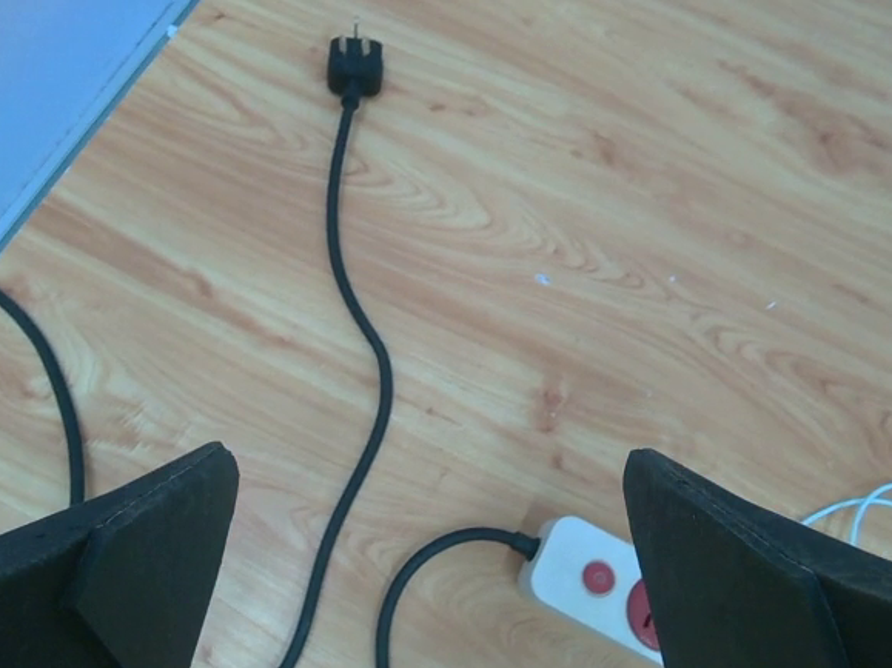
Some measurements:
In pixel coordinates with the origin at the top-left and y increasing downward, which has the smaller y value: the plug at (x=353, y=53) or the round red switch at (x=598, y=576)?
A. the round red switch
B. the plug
B. the plug
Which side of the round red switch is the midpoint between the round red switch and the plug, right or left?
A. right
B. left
B. left
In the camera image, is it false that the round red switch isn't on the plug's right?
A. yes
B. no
A. yes
